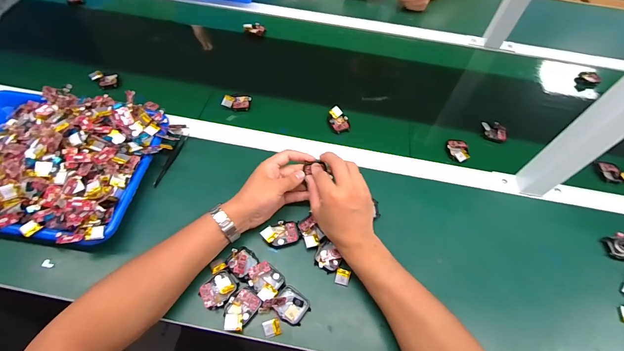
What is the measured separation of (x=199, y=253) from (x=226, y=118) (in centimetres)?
30.2

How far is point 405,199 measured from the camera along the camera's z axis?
54.9 cm

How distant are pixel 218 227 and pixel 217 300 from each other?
9.5 cm

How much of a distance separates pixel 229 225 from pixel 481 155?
0.464m

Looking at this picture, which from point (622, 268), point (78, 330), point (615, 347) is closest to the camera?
point (78, 330)

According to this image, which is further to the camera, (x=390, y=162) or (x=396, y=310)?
(x=390, y=162)

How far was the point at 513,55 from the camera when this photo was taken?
0.752m

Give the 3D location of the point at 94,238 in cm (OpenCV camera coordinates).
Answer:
(-28.9, 8.4, 40.9)

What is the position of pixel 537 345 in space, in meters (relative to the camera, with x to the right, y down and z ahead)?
(0.329, 0.248, 0.449)

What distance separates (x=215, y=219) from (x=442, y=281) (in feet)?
1.279

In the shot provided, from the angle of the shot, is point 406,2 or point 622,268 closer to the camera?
point 622,268

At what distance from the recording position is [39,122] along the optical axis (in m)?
0.482

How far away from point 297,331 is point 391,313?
0.124 metres

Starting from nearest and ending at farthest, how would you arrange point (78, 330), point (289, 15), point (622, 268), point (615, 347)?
point (78, 330) → point (615, 347) → point (622, 268) → point (289, 15)

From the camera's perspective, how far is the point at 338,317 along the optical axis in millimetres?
415

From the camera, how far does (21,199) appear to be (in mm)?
420

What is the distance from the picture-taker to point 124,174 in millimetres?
463

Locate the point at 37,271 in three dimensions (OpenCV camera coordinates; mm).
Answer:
(-367, 129, 412)

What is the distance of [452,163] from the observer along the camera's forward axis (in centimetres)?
56.2

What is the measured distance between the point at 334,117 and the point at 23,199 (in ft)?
1.618

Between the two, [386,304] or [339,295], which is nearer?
[386,304]

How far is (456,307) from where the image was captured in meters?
0.506

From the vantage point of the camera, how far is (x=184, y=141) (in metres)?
0.547
